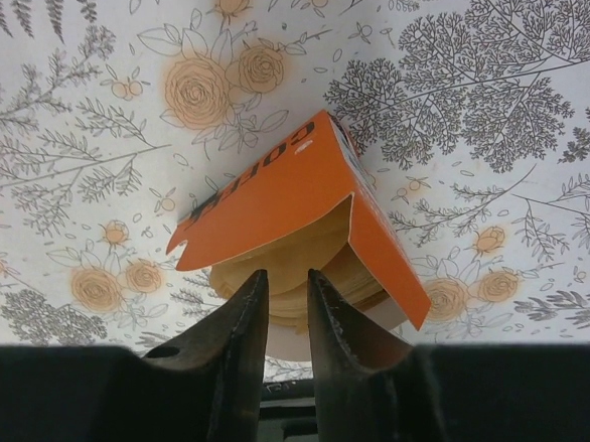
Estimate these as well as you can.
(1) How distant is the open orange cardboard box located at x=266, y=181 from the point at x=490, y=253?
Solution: It comes to 7 inches.
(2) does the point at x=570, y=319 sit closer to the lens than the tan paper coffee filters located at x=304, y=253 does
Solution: Nope
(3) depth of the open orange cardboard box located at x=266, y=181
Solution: I'd estimate 8 inches.
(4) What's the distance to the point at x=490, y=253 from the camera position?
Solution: Approximately 11 inches.
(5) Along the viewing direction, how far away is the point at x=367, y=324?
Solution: Approximately 4 inches.
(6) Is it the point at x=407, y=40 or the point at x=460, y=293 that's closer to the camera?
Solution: I'd say the point at x=407, y=40.
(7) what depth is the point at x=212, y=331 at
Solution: 3 inches or so.
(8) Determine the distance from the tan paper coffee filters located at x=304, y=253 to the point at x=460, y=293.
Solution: They're about 7 inches apart.
